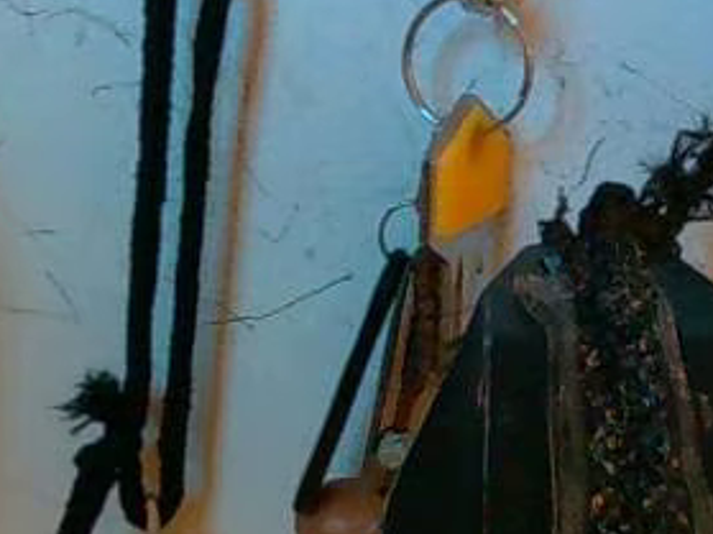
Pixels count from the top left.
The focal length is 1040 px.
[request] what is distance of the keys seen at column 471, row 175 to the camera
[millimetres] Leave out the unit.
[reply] 138
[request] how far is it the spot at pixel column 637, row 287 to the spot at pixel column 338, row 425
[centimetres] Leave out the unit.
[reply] 8.1
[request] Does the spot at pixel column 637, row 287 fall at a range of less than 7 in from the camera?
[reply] Yes
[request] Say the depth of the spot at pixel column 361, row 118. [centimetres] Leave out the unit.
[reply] 15.3
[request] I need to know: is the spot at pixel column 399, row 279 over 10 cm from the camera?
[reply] Yes
